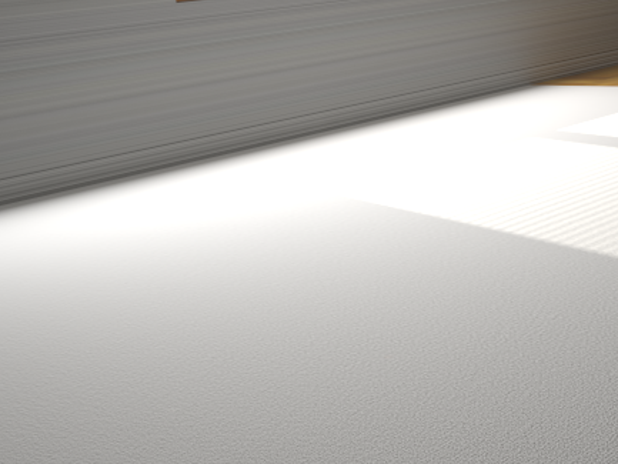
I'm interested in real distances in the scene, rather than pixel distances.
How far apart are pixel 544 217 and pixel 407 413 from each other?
5.17ft

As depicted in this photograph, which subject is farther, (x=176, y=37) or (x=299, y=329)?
(x=176, y=37)

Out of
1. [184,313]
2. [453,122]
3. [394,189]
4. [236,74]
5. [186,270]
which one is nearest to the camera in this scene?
[184,313]

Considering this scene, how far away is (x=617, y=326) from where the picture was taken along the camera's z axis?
2.64 m

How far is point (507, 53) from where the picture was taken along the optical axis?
6.86 metres

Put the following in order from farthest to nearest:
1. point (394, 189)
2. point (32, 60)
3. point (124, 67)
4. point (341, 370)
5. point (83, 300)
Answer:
point (124, 67), point (32, 60), point (394, 189), point (83, 300), point (341, 370)

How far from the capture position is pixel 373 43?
239 inches

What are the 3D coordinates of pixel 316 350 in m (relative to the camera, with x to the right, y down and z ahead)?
(0.02, 0.25, 2.67)

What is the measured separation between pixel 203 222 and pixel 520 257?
47.4 inches

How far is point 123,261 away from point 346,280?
75 centimetres

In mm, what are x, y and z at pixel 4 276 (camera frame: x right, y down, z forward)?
(-849, 122, 3579)

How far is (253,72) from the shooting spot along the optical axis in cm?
552

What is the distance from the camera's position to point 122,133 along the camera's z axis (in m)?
5.05

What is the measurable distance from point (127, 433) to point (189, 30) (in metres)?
3.18

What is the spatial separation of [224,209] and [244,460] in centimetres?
219

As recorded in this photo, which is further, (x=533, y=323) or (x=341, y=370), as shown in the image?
(x=533, y=323)

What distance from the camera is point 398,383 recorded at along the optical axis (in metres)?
2.42

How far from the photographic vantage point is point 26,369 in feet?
8.93

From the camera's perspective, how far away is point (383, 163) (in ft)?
16.0

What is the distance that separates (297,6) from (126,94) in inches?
40.9

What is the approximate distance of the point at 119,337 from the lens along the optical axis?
114 inches

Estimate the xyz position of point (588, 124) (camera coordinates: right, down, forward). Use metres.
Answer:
(1.21, -0.46, 5.41)
